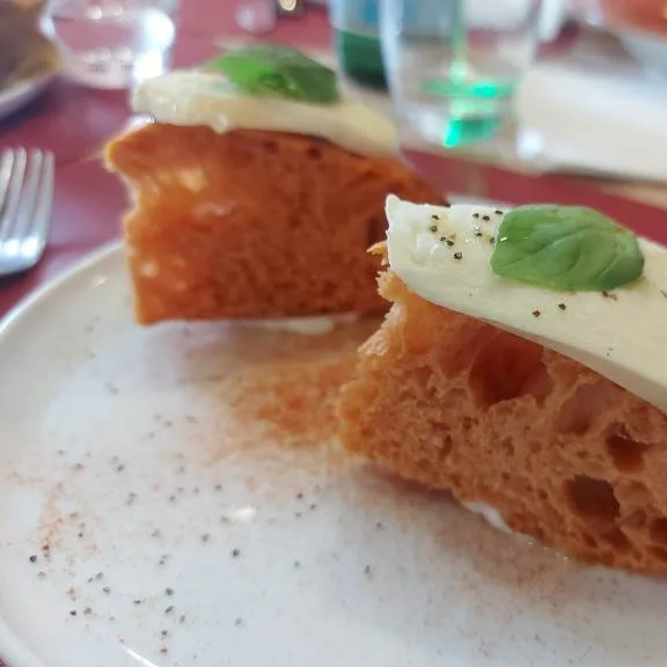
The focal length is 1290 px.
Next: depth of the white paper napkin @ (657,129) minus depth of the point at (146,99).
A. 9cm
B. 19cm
B. 19cm
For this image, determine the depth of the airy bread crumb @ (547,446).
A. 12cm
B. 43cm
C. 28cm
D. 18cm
C. 28cm
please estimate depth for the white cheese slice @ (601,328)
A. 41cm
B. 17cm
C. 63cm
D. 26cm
D. 26cm
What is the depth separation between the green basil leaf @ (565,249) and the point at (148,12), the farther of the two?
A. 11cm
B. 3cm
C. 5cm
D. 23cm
D. 23cm
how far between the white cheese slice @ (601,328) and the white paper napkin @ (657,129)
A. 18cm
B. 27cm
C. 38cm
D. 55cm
B. 27cm
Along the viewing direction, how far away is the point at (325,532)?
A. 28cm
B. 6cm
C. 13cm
A. 28cm
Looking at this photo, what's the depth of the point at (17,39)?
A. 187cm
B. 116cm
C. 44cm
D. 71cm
C. 44cm
